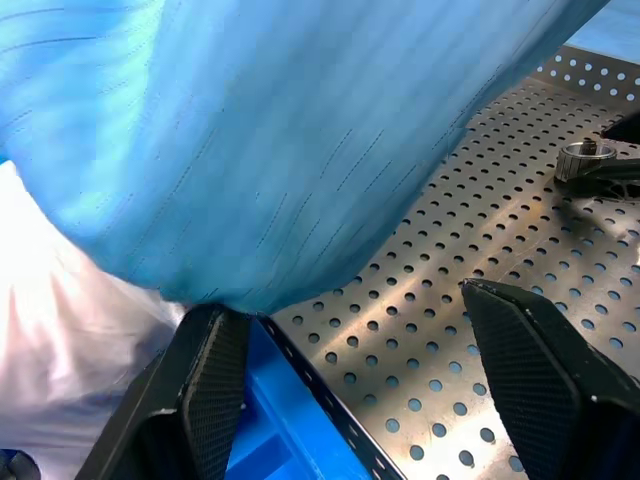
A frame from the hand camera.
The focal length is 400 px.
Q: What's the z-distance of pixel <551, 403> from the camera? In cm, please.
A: 7 cm
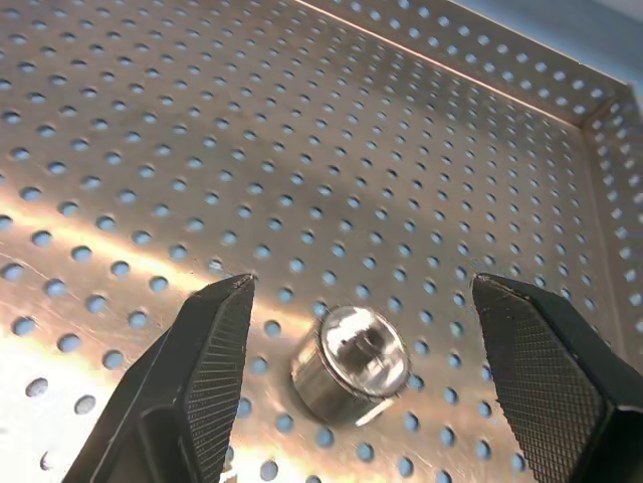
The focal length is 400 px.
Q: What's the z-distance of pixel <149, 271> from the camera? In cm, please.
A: 16 cm
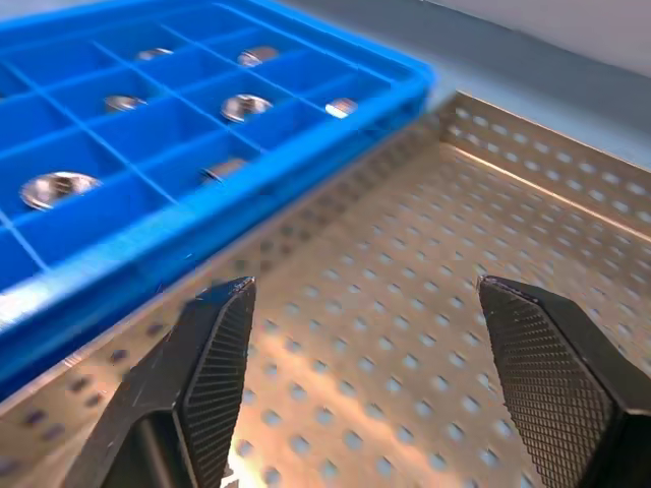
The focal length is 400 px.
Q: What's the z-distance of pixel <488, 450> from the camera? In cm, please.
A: 17 cm
